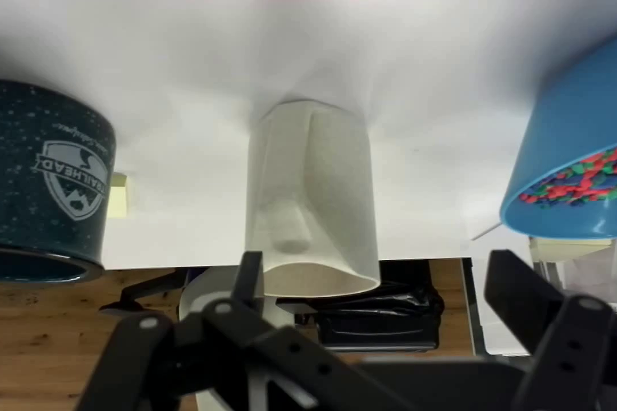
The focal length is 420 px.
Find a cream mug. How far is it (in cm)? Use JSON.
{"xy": [323, 188], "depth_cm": 20.5}
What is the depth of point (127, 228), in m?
0.47
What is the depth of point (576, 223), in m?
0.28
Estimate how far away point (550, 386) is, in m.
0.08
